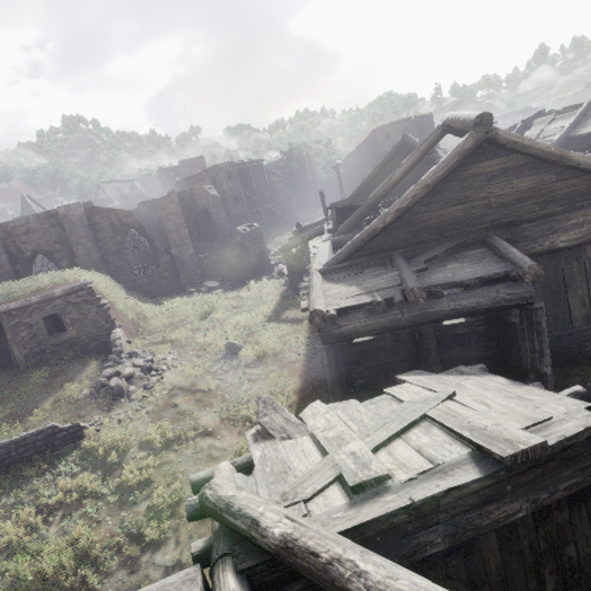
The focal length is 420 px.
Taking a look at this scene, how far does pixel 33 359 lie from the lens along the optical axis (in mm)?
16155

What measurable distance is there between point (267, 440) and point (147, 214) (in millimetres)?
39979

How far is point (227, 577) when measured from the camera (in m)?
3.94

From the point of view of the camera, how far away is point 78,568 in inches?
331

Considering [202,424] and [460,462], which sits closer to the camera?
[460,462]

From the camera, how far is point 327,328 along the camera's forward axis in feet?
31.8

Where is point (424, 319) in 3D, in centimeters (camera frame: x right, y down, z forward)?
(279, 54, 942)

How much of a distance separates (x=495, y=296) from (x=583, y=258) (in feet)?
11.4

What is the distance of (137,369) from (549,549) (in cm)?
1272

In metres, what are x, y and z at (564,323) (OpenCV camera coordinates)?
(6.82, 0.73, 11.29)

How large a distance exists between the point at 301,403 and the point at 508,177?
25.3 feet

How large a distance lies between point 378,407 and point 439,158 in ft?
55.3

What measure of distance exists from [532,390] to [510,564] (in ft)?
7.07

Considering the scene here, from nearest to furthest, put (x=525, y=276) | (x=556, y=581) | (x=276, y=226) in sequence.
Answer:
(x=556, y=581) → (x=525, y=276) → (x=276, y=226)

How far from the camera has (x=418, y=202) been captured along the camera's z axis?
11.0 metres

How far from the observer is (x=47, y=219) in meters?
22.9

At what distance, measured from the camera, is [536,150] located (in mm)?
10213

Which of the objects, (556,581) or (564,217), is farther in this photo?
(564,217)

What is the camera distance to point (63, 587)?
8.11 meters

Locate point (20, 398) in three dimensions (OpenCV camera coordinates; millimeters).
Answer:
(-10049, 3757, 14528)

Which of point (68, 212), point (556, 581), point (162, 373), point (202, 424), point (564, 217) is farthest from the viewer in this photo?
point (68, 212)

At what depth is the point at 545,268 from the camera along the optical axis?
436 inches
